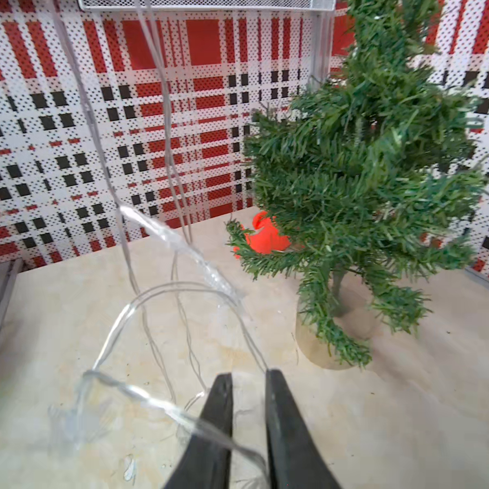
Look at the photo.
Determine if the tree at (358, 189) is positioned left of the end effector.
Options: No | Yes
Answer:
No
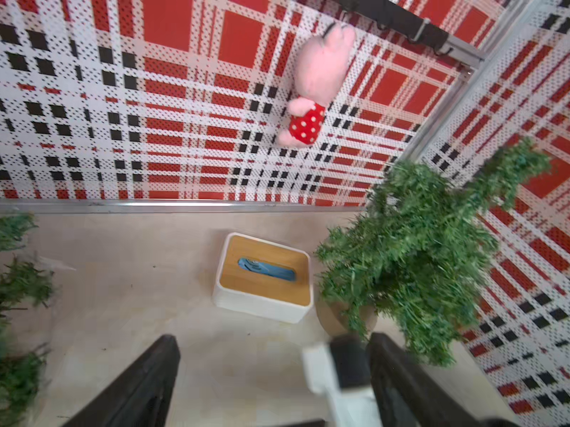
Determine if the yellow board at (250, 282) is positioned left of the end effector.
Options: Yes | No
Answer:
Yes
